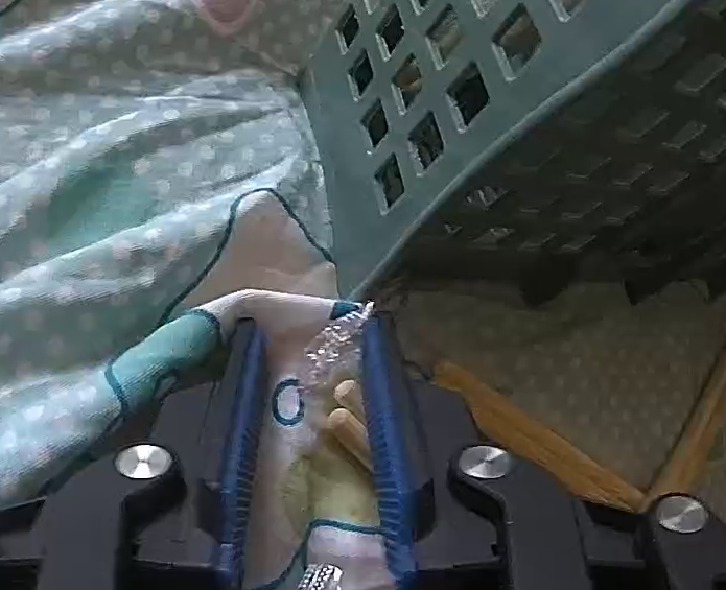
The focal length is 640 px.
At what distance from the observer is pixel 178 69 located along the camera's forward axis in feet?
0.458

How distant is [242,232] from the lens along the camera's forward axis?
0.125 m

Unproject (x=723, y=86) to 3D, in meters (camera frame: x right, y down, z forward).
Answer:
(0.061, -0.032, 0.091)

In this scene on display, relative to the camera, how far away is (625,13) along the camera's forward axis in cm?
7.3

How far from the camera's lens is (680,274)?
0.191m

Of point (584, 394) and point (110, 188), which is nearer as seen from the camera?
point (110, 188)

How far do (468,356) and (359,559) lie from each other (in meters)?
0.054

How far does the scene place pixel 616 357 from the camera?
178mm

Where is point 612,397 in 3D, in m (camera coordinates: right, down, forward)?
(0.070, 0.030, 0.171)

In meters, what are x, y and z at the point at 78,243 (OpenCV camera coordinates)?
(-0.053, -0.008, 0.112)

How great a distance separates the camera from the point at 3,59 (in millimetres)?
115

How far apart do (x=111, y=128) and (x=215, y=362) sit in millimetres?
54

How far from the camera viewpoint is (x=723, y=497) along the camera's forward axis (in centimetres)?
18.0

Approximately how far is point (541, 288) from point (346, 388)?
0.224 feet

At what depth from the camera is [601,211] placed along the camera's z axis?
13.1 cm

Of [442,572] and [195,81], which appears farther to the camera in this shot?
[195,81]

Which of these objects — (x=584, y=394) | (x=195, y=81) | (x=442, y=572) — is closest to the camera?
(x=442, y=572)

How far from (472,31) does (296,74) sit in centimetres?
7.2

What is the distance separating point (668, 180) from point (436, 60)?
56 mm

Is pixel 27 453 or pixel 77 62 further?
pixel 77 62

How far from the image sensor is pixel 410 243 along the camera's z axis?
121mm

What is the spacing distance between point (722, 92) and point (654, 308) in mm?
118

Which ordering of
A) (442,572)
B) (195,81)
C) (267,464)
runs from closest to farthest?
(442,572), (267,464), (195,81)
